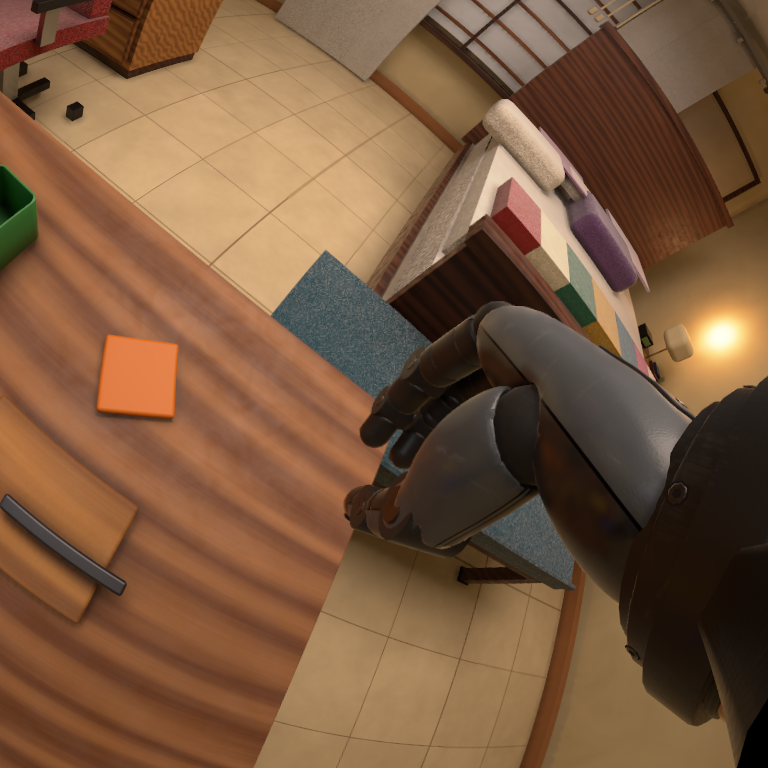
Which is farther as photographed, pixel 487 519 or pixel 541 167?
pixel 541 167

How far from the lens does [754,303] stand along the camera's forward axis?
193.6 cm

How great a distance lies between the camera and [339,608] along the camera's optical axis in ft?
3.799

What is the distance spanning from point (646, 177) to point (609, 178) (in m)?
0.288

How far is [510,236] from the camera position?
120.3 centimetres

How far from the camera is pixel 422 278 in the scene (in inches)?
39.70

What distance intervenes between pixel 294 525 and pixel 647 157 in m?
3.031

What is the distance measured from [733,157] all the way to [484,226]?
11.388 feet

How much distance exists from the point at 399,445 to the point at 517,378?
10.5 cm

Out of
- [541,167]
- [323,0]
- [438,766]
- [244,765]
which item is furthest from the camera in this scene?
[323,0]

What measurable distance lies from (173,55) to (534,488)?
2535 mm

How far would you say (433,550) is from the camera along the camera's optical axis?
0.110m

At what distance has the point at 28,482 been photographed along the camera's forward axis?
212 millimetres

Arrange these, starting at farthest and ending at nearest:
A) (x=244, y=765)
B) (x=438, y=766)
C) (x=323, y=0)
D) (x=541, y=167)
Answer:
(x=323, y=0) → (x=541, y=167) → (x=438, y=766) → (x=244, y=765)

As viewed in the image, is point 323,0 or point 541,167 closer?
point 541,167

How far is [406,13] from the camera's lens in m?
2.078

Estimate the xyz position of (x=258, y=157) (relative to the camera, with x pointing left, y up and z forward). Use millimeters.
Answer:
(613, 1106, 1623)

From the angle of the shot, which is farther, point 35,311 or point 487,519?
point 35,311

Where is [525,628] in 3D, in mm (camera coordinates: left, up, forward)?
(-729, -1259, 1651)

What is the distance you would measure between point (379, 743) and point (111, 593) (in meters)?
1.401

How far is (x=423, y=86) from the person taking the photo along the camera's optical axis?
2776 mm

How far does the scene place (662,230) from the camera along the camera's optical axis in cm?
229.7

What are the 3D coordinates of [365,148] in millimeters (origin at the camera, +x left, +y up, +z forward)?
(120, 1528, 2222)
